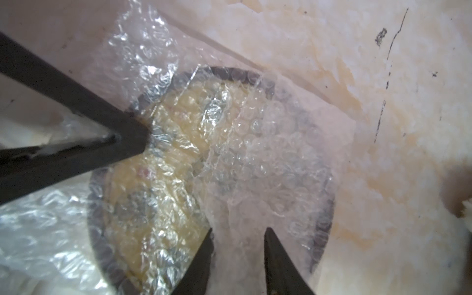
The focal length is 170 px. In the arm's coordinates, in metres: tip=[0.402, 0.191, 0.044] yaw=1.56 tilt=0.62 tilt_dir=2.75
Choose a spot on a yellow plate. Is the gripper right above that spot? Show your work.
Yellow plate: at (163, 163)
Going straight down, the gripper lands at: (226, 220)
Offset right in the picture ≈ -0.046 m
Offset up in the picture ≈ 0.041 m
Picture right, in the arm's axes = (cos(yaw), sin(yaw)) = (cos(1.56), sin(1.56)) = (0.011, 1.000)
Picture up, in the arm's axes = (-sin(yaw), cos(yaw)) = (-1.000, 0.011)
Move = offset right × picture right + offset up × picture up = -0.046 × (0.011, 1.000) + 0.041 × (-1.000, 0.011) = (-0.042, -0.046) m
Goal = tip + move = (0.402, 0.191) + (-0.042, -0.046) = (0.360, 0.145) m
Distance to move = √((-0.042)² + (-0.046)²) = 0.062 m
Lined up (within 0.02 m)? 0.062 ≥ 0.02, so no
